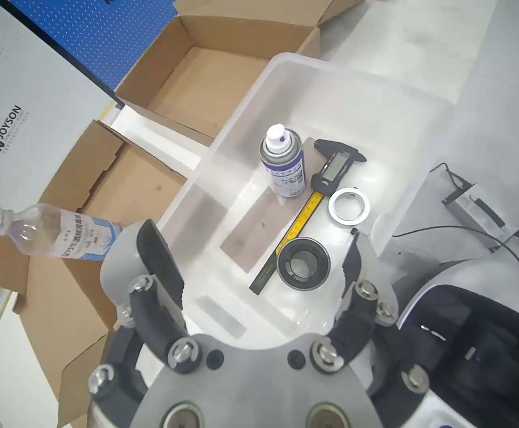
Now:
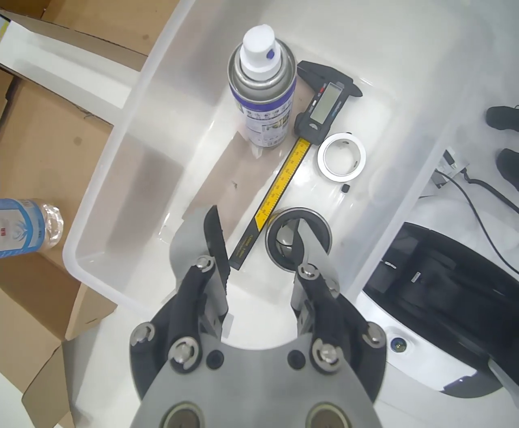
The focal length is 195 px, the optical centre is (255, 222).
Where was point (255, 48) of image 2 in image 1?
[272, 136]
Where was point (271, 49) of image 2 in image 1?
[283, 136]
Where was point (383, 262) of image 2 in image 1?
[429, 331]
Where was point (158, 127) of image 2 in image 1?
[214, 179]
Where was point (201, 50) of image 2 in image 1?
[246, 136]
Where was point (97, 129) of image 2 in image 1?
[173, 181]
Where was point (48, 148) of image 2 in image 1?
[138, 192]
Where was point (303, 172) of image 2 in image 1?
[318, 217]
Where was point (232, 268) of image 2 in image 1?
[252, 292]
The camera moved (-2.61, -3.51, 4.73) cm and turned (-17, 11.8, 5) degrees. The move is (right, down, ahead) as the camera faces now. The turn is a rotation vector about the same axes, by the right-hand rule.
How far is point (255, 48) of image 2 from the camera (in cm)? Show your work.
Match in image 1: (272, 136)
Lens distortion: too large to triangulate
Depth by eye ≈ 9.5 cm
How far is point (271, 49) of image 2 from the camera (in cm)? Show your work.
Match in image 1: (283, 136)
Lens distortion: too large to triangulate
Depth by eye ≈ 9.7 cm
